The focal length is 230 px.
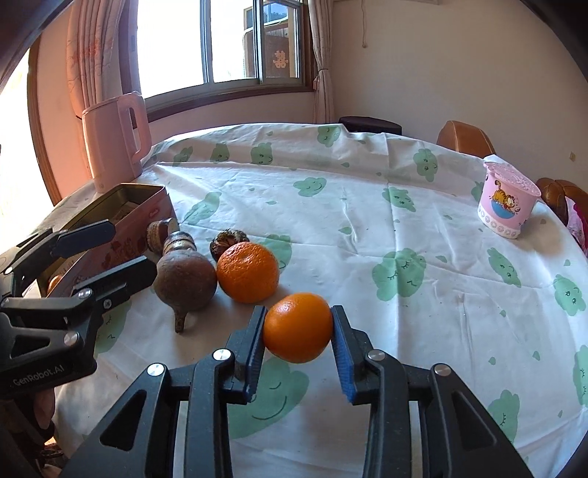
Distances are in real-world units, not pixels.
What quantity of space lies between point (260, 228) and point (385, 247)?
0.127 meters

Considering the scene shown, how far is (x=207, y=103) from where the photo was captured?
3.619 feet

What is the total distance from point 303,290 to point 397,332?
2.99 inches

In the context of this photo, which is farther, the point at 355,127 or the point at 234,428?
the point at 355,127

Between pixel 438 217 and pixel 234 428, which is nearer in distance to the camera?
pixel 234 428

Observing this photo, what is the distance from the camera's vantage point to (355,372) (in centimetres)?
7.0

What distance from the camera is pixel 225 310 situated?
158mm

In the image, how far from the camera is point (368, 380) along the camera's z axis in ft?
0.223

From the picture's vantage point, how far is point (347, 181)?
314 mm

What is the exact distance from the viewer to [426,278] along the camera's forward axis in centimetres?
17.1

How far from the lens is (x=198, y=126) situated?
3.764 feet

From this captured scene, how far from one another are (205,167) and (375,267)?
351mm

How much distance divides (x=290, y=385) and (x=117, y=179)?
530 millimetres

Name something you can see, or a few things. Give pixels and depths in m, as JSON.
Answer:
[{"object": "tablecloth", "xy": [368, 221], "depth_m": 0.236}, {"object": "root", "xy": [186, 281], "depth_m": 0.133}, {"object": "small orange", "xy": [297, 326], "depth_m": 0.095}]

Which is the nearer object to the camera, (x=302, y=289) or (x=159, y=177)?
(x=302, y=289)

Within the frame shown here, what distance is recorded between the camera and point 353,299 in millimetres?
161

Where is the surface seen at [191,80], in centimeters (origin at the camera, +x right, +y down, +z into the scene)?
(-67.4, -110.4, 100.9)

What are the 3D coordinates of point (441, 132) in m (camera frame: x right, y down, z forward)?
(1.094, -0.909, 1.258)
